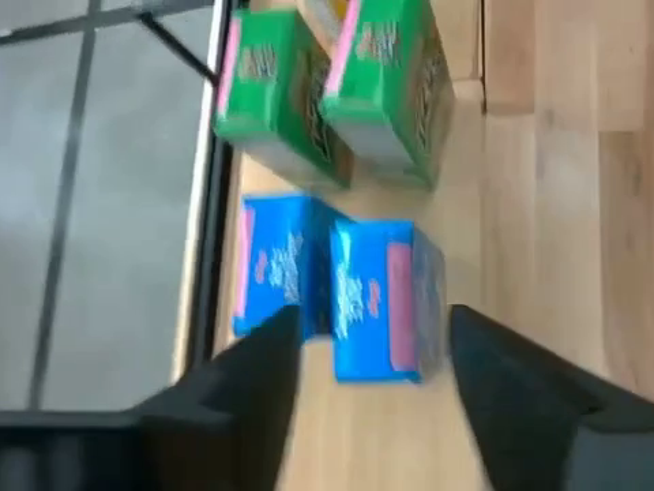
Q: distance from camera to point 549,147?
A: 33.6 centimetres
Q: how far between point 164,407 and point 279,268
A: 15.8 centimetres
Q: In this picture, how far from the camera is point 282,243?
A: 21.8 centimetres
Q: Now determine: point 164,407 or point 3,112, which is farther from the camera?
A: point 3,112
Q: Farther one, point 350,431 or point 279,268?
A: point 350,431
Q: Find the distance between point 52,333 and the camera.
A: 169.5 centimetres
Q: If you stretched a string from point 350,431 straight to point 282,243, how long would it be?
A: 16.9 centimetres
